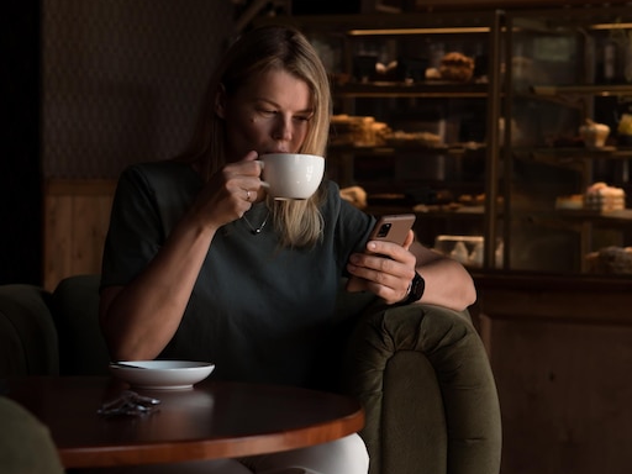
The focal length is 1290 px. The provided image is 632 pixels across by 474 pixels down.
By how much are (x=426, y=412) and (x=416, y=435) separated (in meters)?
0.05

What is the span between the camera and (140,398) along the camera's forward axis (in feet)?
6.10

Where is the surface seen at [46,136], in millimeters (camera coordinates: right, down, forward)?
(-1404, -524, 6733)

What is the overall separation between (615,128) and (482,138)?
0.53 metres

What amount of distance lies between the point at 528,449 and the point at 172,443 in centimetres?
351

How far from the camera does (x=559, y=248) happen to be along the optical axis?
512cm

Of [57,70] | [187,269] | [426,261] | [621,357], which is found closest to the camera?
[187,269]

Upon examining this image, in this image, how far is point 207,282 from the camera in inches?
105

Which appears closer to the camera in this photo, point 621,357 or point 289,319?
point 289,319

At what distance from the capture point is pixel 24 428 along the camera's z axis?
1.04 meters

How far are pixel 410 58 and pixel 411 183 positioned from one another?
0.52 m

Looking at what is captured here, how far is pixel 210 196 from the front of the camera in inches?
94.1

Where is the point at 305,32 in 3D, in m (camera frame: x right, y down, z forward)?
(-0.04, -0.87, 5.49)

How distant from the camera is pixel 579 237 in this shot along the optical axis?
5.11 metres

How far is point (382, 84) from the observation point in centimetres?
541

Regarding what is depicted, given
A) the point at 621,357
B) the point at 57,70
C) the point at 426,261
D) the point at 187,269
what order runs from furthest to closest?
the point at 57,70, the point at 621,357, the point at 426,261, the point at 187,269

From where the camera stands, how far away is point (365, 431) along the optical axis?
2722 millimetres

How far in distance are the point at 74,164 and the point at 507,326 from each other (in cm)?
286

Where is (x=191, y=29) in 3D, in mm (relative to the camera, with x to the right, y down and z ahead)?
(-764, -1282, 7962)

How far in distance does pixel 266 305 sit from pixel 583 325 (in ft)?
8.15

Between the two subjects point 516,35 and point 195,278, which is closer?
point 195,278

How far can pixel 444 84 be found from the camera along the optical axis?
17.2 feet

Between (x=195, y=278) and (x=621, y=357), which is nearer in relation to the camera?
(x=195, y=278)
